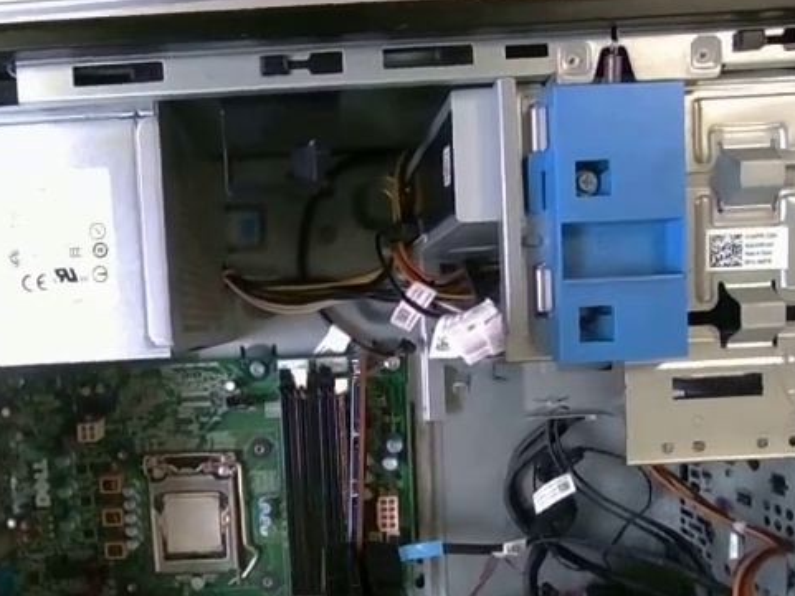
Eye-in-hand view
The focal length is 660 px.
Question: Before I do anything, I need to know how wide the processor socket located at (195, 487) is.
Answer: Looks like 4.9 cm.

